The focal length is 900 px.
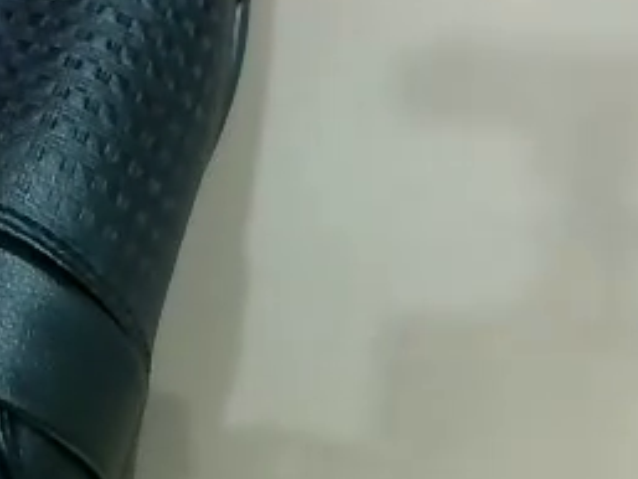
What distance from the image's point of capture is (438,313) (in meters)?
0.20

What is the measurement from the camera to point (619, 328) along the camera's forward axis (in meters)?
0.20

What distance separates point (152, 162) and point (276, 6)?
63 mm

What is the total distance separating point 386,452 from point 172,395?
53mm

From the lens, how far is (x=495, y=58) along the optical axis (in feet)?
0.64

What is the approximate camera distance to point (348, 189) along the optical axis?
0.665 feet

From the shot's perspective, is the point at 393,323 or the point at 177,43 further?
the point at 393,323

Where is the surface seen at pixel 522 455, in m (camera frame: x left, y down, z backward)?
(-0.049, 0.050, -0.205)

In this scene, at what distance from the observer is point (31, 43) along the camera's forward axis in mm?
145

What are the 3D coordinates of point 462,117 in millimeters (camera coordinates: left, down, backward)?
(-32, -27, -198)

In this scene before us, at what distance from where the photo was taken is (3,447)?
123mm

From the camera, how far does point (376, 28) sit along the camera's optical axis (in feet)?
0.65

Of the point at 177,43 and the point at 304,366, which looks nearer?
the point at 177,43

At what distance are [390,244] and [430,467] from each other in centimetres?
5.4

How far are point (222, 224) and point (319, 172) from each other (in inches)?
1.00

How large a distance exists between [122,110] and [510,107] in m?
0.09

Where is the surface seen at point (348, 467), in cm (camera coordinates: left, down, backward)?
(-0.8, 5.4, -21.0)

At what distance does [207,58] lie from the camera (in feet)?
0.55

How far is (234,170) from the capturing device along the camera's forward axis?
0.20 metres

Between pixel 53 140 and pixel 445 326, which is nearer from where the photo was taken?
pixel 53 140

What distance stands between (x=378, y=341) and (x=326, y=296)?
1.6cm
